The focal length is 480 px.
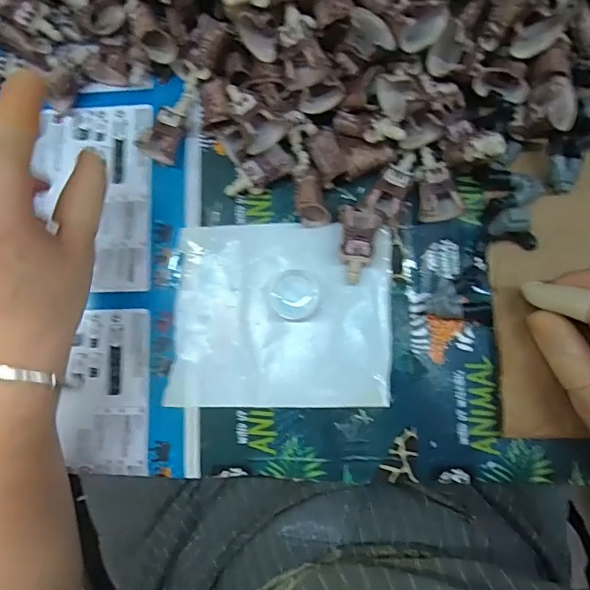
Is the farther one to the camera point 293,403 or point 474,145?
point 293,403

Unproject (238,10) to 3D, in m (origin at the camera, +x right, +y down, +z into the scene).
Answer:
(-0.033, -0.169, 0.287)

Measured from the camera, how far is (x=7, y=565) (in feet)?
0.837

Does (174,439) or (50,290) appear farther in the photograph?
(174,439)

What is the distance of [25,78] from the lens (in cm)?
23.3

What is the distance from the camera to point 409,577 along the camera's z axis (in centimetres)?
24.9

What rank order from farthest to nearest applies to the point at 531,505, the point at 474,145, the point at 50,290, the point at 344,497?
1. the point at 531,505
2. the point at 344,497
3. the point at 474,145
4. the point at 50,290

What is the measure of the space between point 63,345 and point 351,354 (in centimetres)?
17.1

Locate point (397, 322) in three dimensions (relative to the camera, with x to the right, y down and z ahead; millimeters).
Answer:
(67, 18, 317)

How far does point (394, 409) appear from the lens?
0.311 meters

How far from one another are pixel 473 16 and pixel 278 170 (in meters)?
0.148

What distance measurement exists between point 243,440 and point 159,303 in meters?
0.108

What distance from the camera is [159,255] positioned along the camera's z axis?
13.25 inches

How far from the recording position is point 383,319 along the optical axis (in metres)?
0.317

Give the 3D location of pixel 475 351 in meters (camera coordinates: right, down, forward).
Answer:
(0.117, 0.037, 0.315)

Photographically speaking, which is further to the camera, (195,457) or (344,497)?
(344,497)

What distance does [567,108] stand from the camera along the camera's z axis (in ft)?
0.936

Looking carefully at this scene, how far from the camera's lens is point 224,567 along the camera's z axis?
0.364 meters

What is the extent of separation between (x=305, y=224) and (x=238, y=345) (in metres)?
0.093

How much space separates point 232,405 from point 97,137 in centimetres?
21.2

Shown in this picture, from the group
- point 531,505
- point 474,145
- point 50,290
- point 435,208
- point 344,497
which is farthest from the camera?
point 531,505

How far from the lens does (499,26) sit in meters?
0.296

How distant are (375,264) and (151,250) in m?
0.155
